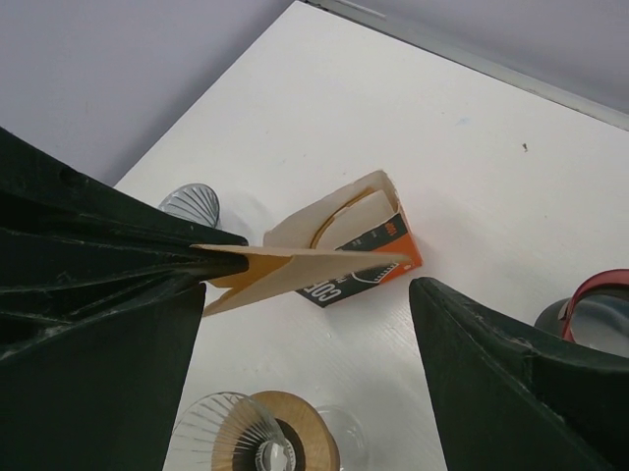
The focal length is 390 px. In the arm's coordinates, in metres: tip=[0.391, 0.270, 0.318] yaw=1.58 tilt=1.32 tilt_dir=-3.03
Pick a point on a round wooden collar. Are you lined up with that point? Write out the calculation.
Round wooden collar: at (302, 424)
Going straight down, the gripper lands at: (411, 364)
Offset right in the picture ≈ -0.068 m
Offset up in the picture ≈ -0.055 m
Picture right, in the arm's axes = (cos(yaw), sin(yaw)) = (cos(1.58), sin(1.58)) = (-0.009, 1.000)
Picture up, in the arm's axes = (-sin(yaw), cos(yaw)) = (-1.000, -0.009)
Move = offset right × picture right + offset up × picture up = -0.068 × (-0.009, 1.000) + (-0.055) × (-1.000, -0.009) = (0.056, -0.068) m
Goal = tip + move = (0.391, 0.270) + (0.056, -0.068) = (0.447, 0.202) m
Length of the move = √(0.056² + (-0.068)²) = 0.088 m
Lined up (within 0.02 m)? 0.088 ≥ 0.02, so no
